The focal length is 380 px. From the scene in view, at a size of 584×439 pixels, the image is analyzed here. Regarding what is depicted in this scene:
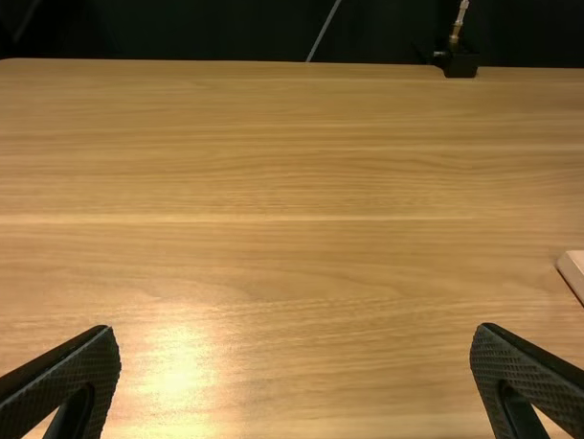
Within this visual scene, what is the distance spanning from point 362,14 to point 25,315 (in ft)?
1.94

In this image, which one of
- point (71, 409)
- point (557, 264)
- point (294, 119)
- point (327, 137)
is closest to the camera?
point (71, 409)

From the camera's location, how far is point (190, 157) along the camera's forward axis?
374mm

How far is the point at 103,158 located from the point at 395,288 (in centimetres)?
30.0

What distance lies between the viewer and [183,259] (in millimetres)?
276

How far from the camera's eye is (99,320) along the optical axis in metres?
0.24

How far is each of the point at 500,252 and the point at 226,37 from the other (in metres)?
0.51

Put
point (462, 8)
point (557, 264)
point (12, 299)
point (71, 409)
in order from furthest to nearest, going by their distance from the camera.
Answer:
point (462, 8) > point (557, 264) > point (12, 299) > point (71, 409)

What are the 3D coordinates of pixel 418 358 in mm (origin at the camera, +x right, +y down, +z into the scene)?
(76, 83, 225)

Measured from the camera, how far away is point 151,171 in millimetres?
355

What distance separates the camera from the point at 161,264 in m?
0.27

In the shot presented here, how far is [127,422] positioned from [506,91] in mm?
580

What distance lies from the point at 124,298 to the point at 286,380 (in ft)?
0.40

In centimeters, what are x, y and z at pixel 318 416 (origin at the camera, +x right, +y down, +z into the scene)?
(1.4, 10.5, 19.8)

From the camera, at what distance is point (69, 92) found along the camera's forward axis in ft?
1.56

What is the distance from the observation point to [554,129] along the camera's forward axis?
44.3 centimetres

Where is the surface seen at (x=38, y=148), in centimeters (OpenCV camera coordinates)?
(-25.9, -7.3, 37.8)

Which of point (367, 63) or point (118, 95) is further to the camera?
point (367, 63)

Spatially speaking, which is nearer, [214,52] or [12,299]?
[12,299]

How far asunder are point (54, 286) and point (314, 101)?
1.158ft

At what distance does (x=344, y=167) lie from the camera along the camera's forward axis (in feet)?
1.21

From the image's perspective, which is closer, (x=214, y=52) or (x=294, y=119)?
(x=294, y=119)

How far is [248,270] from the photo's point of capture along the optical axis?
0.887ft
